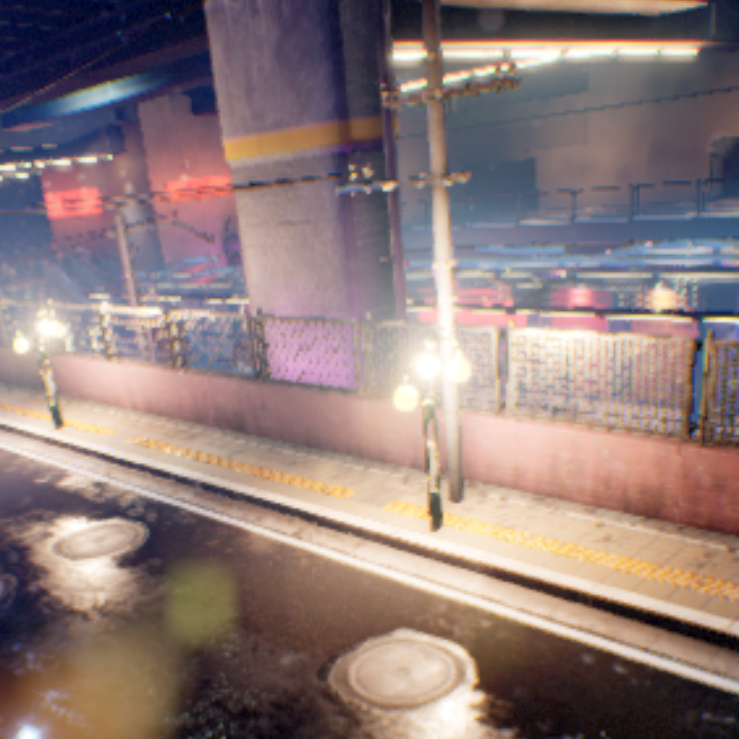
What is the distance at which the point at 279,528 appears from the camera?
11593 millimetres

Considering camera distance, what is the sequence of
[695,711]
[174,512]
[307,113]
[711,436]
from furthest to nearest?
1. [307,113]
2. [174,512]
3. [711,436]
4. [695,711]

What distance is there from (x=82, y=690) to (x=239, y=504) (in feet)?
16.0

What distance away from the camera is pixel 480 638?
27.6 feet

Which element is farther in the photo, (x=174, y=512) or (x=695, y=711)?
(x=174, y=512)

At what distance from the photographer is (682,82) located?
52999 millimetres

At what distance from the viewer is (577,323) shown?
3664 centimetres

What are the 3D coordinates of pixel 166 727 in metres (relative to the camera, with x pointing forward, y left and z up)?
(7.25, 1.89, -3.35)

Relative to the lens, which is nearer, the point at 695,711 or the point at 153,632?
the point at 695,711

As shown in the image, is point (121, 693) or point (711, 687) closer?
point (711, 687)

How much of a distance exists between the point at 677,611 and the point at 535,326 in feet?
96.0

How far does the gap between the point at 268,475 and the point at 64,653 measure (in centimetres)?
505

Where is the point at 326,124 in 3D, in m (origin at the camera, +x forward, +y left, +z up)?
(14.66, 0.79, 3.88)

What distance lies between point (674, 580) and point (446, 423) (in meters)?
3.55

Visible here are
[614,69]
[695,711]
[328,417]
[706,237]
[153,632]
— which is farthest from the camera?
[614,69]

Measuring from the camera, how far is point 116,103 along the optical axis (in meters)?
35.4

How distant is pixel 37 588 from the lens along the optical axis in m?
10.3

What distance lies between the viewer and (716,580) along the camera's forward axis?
8.79m

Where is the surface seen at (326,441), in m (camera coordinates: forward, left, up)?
(13.98, 0.76, -1.31)

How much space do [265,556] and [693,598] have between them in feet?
16.8

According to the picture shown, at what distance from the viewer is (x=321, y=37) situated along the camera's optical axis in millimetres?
14358

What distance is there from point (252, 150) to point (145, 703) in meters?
10.9

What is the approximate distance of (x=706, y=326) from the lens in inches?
1265
